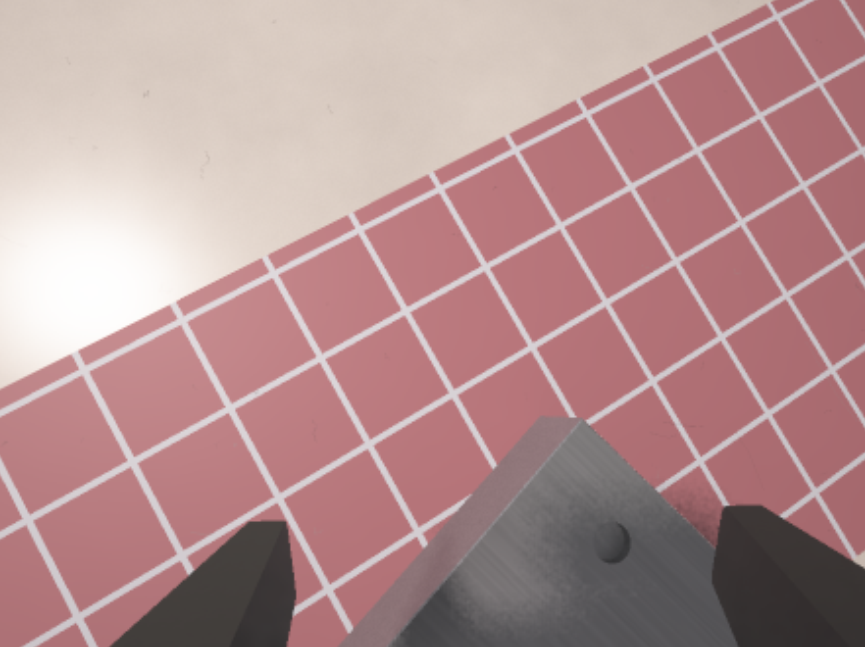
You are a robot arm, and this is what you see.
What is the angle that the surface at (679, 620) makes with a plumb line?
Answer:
~90 degrees
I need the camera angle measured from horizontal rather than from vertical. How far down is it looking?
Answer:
~80 degrees
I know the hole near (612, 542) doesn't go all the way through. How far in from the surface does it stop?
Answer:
~0.5 centimetres
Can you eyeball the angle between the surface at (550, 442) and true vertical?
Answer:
~1 degree
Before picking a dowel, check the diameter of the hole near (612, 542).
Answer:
~1.2 centimetres
